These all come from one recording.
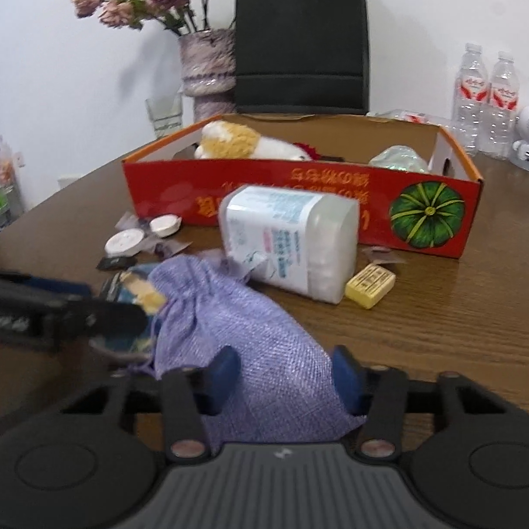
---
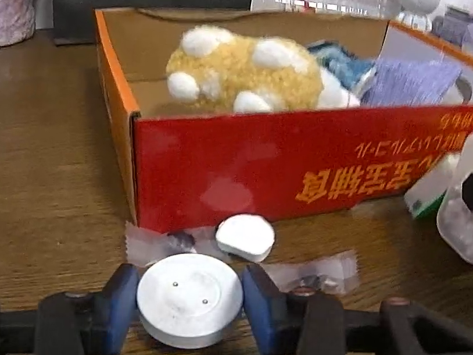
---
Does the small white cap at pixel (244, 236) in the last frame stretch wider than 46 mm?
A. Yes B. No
B. No
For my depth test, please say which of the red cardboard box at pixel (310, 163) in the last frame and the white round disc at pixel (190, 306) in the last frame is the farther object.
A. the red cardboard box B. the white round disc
A. the red cardboard box
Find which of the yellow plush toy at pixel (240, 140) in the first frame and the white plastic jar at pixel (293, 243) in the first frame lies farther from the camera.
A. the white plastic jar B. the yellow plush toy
B. the yellow plush toy
